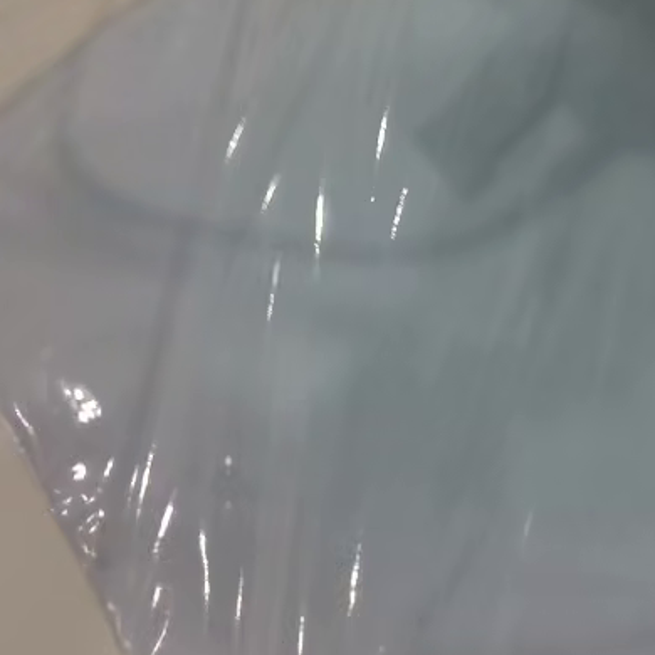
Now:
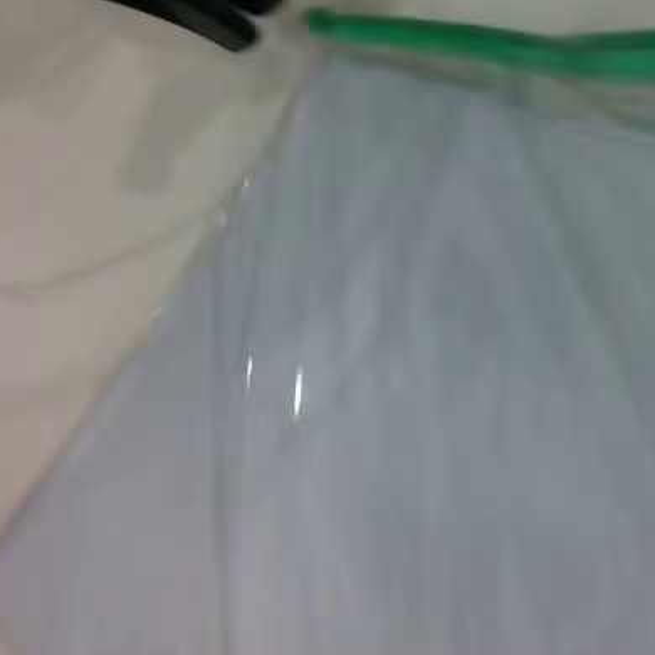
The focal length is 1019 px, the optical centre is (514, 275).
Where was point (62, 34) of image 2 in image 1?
out of view
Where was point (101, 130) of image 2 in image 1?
out of view
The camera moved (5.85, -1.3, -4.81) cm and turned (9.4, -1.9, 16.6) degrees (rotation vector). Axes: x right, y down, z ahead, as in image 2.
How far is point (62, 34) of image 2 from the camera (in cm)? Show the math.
In image 1: out of view, so can't triangulate
Depth: about 43.1 cm
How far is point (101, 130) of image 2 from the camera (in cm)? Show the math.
In image 1: out of view, so can't triangulate
Depth: about 39.9 cm
